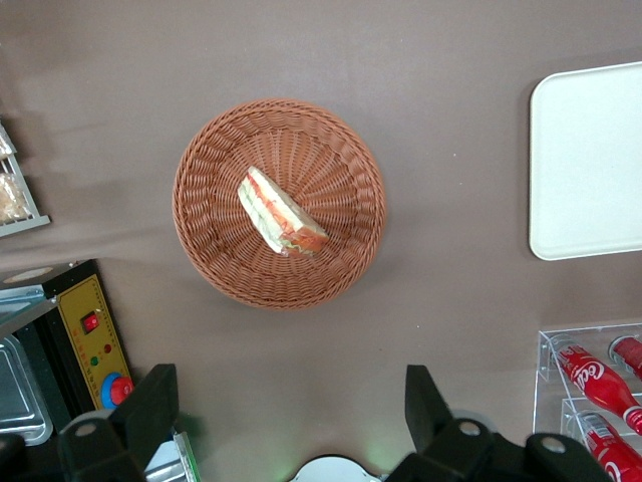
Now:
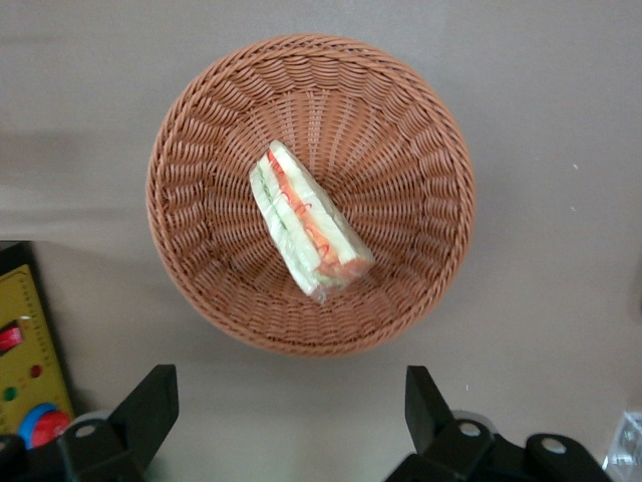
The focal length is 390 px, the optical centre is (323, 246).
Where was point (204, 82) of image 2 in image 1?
[201, 136]
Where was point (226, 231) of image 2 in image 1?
[227, 232]
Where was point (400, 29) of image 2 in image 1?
[321, 85]
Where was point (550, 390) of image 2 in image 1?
[479, 320]
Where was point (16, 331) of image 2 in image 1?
[94, 318]
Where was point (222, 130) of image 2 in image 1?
[216, 164]
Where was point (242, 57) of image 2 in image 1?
[223, 118]
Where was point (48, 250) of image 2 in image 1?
[108, 263]
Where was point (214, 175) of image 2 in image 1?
[214, 194]
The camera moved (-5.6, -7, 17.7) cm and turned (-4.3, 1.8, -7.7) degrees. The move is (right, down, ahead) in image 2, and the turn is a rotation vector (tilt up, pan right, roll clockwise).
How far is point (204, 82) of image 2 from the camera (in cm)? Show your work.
Same point in image 1: (201, 136)
Lens distortion: small
With the camera's turn undone = (201, 136) rotated by (4.3, -1.8, 7.7) degrees = (203, 86)
Parallax in y = 86 - 82 = 4 px, too small to triangulate
Depth by eye ~ 31.6 cm
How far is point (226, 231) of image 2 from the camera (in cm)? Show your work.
Same point in image 1: (227, 232)
Lens distortion: small
With the camera's turn undone = (227, 232) rotated by (4.3, -1.8, 7.7) degrees = (218, 189)
Parallax in y = 189 - 231 = -42 px
Pixels from centre = 189 - 246 = -57 px
Depth = (focal length * move down - pixels from centre * move ahead) / parallax = (390 * (-7) - (-57) * 17.7) / (-42) = (-2730 - (-1008.9)) / (-42) = -1721.1 / (-42) = 41.0 cm
